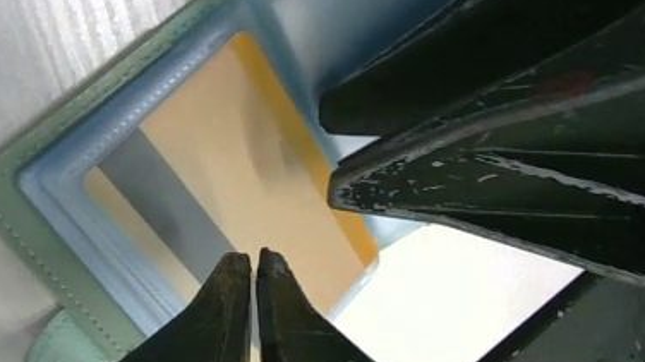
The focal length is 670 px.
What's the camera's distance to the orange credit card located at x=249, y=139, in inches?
6.7 in or so.
